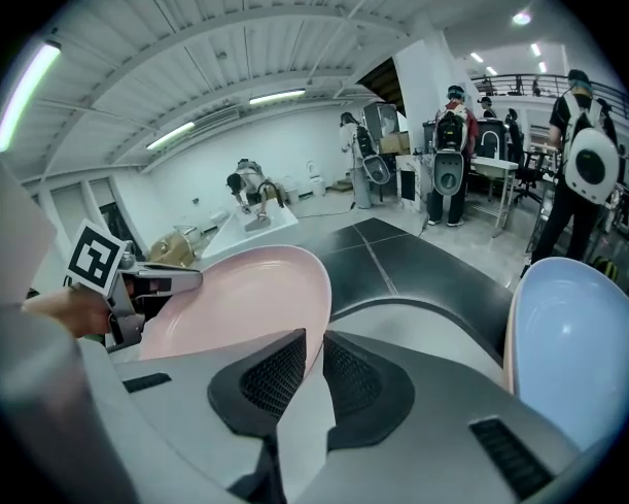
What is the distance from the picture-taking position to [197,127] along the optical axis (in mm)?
2444

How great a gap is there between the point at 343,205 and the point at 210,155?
366.2 centimetres

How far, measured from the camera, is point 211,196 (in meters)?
3.702

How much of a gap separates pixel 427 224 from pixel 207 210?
496.2 cm

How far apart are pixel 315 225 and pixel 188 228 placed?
2786mm

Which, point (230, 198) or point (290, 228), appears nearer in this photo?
point (290, 228)

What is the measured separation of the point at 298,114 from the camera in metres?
3.426

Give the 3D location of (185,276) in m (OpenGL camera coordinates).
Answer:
(-0.190, -0.036, -0.191)

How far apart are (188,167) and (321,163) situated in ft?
12.177

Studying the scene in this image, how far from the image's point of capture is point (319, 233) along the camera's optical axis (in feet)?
6.965

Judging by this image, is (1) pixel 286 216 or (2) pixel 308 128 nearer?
(1) pixel 286 216

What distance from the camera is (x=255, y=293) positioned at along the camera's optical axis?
182mm

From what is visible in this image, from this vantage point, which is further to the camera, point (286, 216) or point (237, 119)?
point (237, 119)

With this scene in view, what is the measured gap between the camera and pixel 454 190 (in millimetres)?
1203

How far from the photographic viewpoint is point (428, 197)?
1.819 meters

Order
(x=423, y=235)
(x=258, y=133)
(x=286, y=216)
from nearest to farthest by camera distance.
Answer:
(x=286, y=216)
(x=423, y=235)
(x=258, y=133)

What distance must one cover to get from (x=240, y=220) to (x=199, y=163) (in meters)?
3.042

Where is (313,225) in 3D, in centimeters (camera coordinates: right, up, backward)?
(-1.7, 42.6, -245.0)

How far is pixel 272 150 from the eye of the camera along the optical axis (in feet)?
12.124

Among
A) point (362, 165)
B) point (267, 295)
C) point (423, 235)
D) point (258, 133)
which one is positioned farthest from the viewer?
point (258, 133)

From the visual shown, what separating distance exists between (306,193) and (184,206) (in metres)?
3.548

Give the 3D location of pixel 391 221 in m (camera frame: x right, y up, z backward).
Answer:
(1.022, 0.412, -1.923)

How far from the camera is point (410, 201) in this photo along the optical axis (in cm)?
200.5
